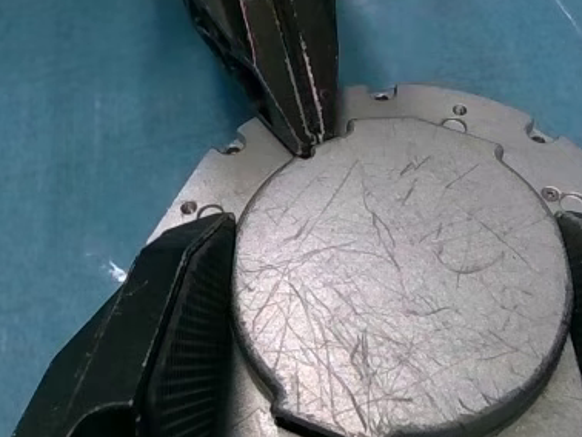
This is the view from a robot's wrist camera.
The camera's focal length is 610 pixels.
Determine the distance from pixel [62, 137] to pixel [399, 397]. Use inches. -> 5
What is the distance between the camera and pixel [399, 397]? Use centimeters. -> 8
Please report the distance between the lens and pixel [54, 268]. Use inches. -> 6
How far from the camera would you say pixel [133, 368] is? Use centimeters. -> 7
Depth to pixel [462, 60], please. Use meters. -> 0.17
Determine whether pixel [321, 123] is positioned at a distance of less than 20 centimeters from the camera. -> Yes.
